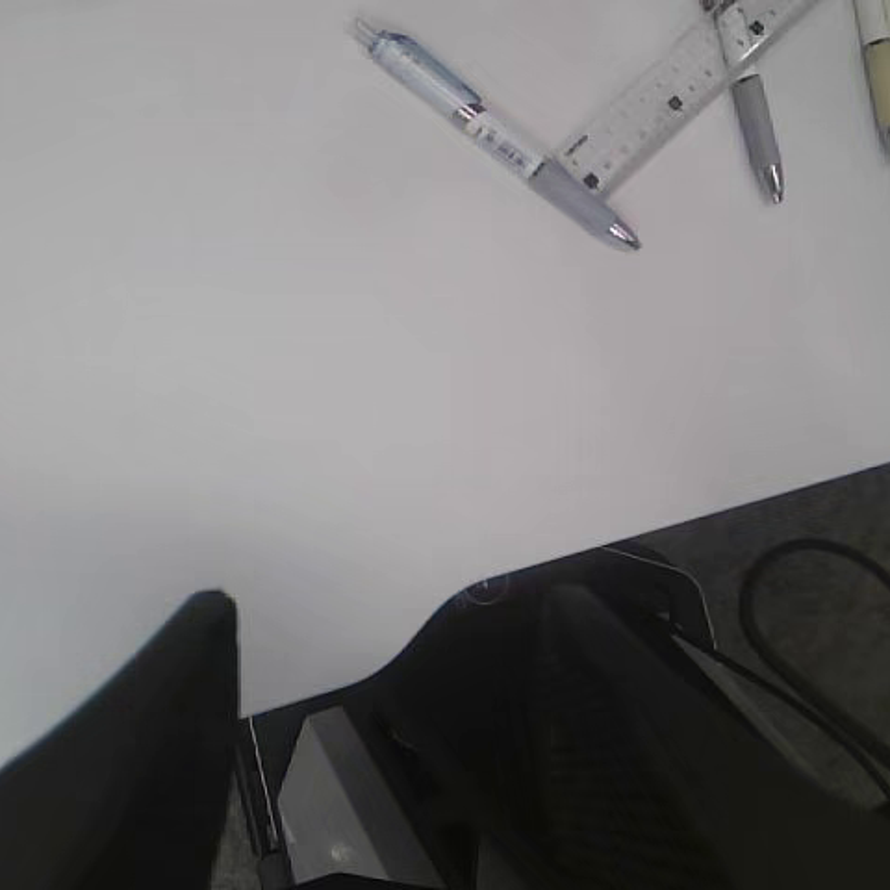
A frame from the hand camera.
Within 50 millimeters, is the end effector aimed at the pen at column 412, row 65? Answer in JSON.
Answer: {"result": false}
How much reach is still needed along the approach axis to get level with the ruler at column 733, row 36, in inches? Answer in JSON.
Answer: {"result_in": 13.0}
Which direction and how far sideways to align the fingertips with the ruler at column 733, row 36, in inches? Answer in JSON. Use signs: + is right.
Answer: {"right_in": 5.9}
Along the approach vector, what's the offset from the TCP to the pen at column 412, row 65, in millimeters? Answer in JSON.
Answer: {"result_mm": 295}
